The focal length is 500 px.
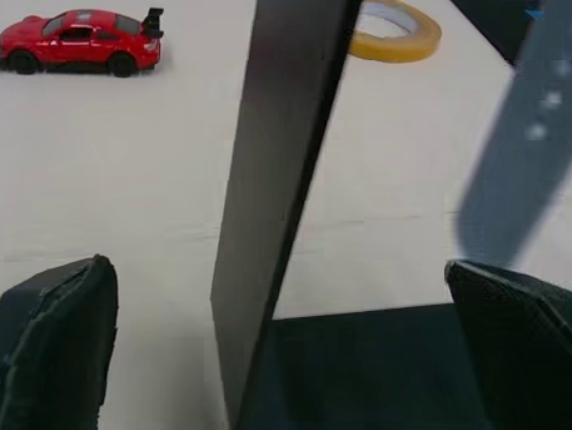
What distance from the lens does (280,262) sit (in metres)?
0.080

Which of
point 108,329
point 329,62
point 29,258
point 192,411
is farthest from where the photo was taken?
point 29,258

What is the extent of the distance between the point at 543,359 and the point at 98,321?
69 millimetres

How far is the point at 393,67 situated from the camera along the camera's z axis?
36.4 cm

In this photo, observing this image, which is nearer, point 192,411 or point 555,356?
point 555,356

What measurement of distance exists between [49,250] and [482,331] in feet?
0.534

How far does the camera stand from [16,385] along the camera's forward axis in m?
0.054

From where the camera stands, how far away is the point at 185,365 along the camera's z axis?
0.508ft

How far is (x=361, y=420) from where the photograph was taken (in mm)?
147

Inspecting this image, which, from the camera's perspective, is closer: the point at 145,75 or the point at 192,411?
the point at 192,411

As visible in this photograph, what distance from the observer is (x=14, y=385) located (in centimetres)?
5.3

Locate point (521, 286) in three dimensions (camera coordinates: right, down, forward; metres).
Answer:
(0.037, 0.011, 0.080)

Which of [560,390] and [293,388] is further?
[293,388]

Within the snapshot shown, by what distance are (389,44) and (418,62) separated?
0.025m

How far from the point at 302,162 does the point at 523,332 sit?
0.043 metres

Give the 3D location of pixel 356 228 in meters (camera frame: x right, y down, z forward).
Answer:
(0.029, 0.006, 0.214)

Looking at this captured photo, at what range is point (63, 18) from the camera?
0.305 meters

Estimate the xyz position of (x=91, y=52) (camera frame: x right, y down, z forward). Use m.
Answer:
(-0.119, -0.100, 0.298)

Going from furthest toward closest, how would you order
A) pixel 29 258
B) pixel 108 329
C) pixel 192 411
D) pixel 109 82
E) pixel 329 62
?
pixel 109 82 → pixel 29 258 → pixel 192 411 → pixel 108 329 → pixel 329 62

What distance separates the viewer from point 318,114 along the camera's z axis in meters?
0.064

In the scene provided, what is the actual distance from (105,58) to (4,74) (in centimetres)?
6.2

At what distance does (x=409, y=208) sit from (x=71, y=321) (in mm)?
184

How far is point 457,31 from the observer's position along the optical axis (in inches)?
17.02
